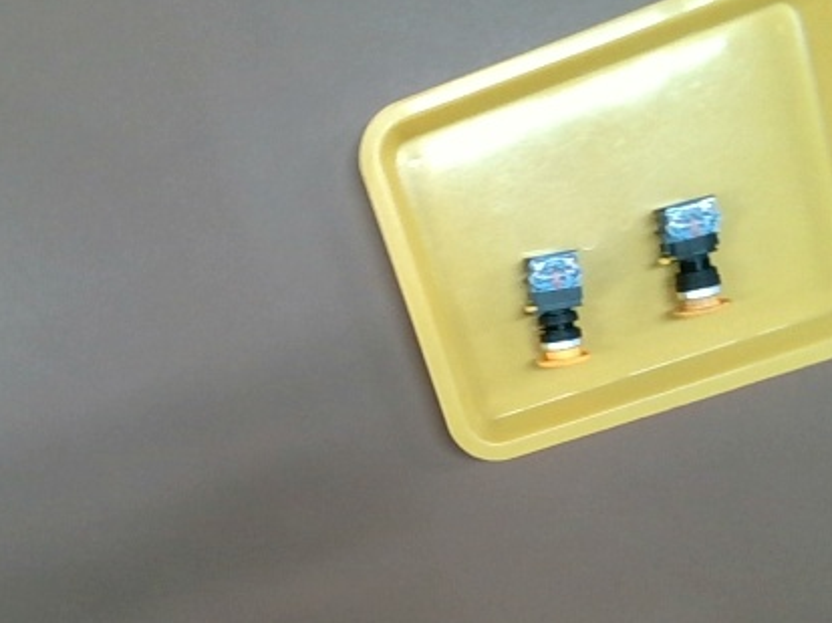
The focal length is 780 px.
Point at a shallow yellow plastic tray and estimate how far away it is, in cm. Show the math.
Location: (734, 89)
Edge pixels: (594, 29), (715, 392)
Apparent size = √((715 − 594)² + (392 − 29)²) = 383 px
Real size ≈ 26.3 cm
Distance from the camera = focal length × real size ÷ apparent size = 780 × 26.3 ÷ 383 = 53.6 cm
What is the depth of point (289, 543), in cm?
63.1
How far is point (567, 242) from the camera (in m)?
0.563
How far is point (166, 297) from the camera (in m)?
0.590
